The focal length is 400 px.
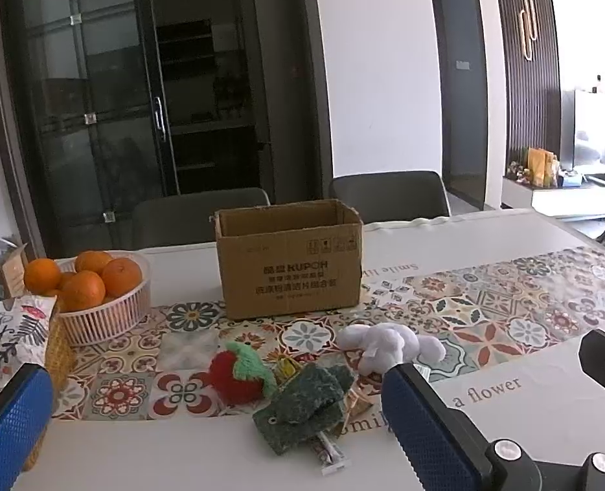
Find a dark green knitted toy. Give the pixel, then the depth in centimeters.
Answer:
(304, 405), 40.9 centimeters

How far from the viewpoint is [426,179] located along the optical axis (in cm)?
113.2

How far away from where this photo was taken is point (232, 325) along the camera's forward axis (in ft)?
2.108

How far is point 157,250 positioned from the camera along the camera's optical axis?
0.937 m

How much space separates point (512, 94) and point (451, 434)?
3.299 meters

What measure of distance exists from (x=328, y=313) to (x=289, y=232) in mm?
161

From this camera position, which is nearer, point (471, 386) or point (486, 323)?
point (471, 386)

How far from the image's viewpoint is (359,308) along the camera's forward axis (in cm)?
67.8

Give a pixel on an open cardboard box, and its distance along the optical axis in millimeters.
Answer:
(290, 261), 624 millimeters

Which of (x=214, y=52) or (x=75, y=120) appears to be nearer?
(x=75, y=120)

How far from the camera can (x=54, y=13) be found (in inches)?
53.61

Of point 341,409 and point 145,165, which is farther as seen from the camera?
point 145,165

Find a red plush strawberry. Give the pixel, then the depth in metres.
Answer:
[236, 377], 0.446 metres

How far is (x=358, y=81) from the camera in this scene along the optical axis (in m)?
1.691

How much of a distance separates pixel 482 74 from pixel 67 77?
3099 mm

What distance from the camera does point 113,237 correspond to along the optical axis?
72.54 inches

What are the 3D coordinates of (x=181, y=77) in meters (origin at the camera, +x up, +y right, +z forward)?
(0.925, -0.621, 1.956)

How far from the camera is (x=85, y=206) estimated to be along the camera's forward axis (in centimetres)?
175.7

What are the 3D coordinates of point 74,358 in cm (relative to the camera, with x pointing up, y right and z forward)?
(-18.4, -35.7, 54.1)

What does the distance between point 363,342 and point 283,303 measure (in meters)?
0.161

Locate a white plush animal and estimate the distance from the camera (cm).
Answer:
(383, 347), 49.6 cm
